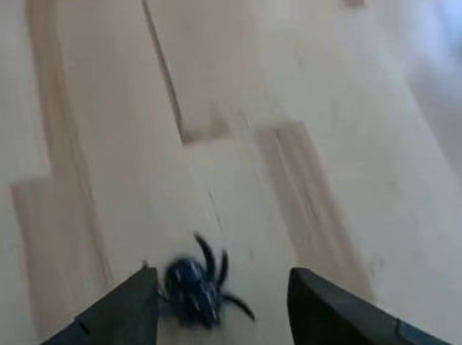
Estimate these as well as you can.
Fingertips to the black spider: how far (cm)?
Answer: 1.4 centimetres
